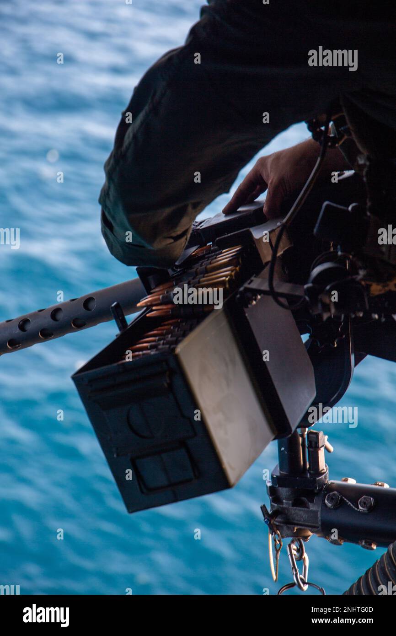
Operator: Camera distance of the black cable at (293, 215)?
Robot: 152 cm.
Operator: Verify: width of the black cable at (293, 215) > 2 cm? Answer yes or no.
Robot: No.
